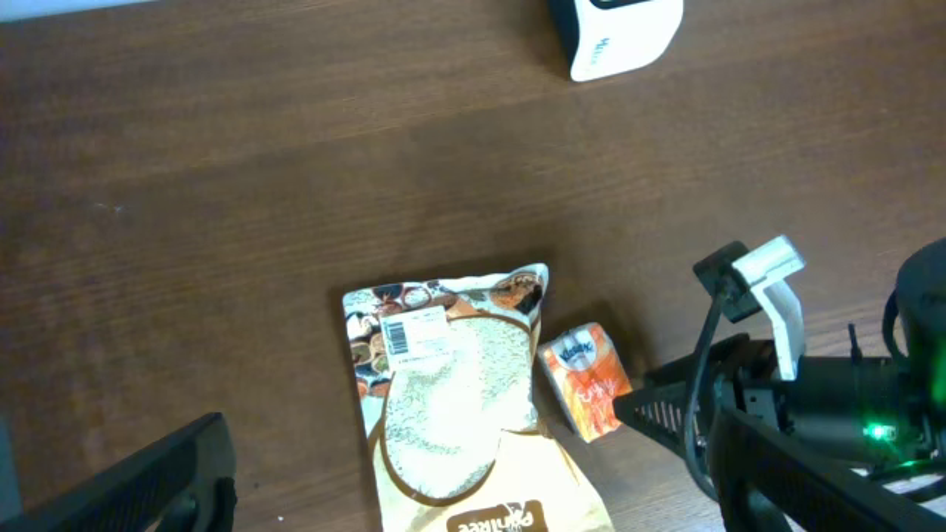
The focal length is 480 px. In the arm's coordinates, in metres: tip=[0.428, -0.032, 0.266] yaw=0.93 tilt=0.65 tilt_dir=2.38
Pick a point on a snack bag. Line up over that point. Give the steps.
Snack bag: at (475, 473)
Spot straight below the gripper: (440, 381)
Gap right in the image ≈ 0.026 m
Gap up in the image ≈ -0.065 m
Image right, in the arm's axes = (cos(yaw), sin(yaw)) = (cos(0.93), sin(0.93)) = (0.598, 0.802)
Image up, in the arm's axes = (-sin(yaw), cos(yaw)) = (-0.802, 0.598)
Move = gap right × image right + gap up × image up = 0.026 × (0.598, 0.802) + (-0.065) × (-0.802, 0.598) = (0.068, -0.018) m
New position = tip + move = (0.428, -0.032) + (0.068, -0.018) = (0.496, -0.050) m
Length of the move = √(0.068² + (-0.018)²) = 0.070 m
Already lined up (within 0.02 m)? 0.070 ≥ 0.02, so no
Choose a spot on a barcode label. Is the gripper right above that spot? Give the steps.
Barcode label: at (416, 330)
Spot straight below the gripper: (440, 381)
Gap right in the image ≈ -0.018 m
Gap up in the image ≈ 0.036 m
Image right, in the arm's axes = (cos(yaw), sin(yaw)) = (cos(0.93), sin(0.93)) = (0.598, 0.802)
Image up, in the arm's axes = (-sin(yaw), cos(yaw)) = (-0.802, 0.598)
Move = gap right × image right + gap up × image up = -0.018 × (0.598, 0.802) + 0.036 × (-0.802, 0.598) = (-0.040, 0.007) m
New position = tip + move = (0.428, -0.032) + (-0.040, 0.007) = (0.388, -0.025) m
Length of the move = √((-0.040)² + 0.007²) = 0.041 m
Lined up (within 0.02 m)? 0.041 ≥ 0.02, so no
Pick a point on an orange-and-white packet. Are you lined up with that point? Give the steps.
Orange-and-white packet: at (580, 359)
Spot straight below the gripper: (440, 381)
Gap right in the image ≈ 0.102 m
Gap up in the image ≈ 0.016 m
Image right, in the arm's axes = (cos(yaw), sin(yaw)) = (cos(0.93), sin(0.93)) = (0.598, 0.802)
Image up, in the arm's axes = (-sin(yaw), cos(yaw)) = (-0.802, 0.598)
Move = gap right × image right + gap up × image up = 0.102 × (0.598, 0.802) + 0.016 × (-0.802, 0.598) = (0.048, 0.091) m
New position = tip + move = (0.428, -0.032) + (0.048, 0.091) = (0.476, 0.059) m
Length of the move = √(0.048² + 0.091²) = 0.103 m
Lined up (within 0.02 m)? 0.103 ≥ 0.02, so no
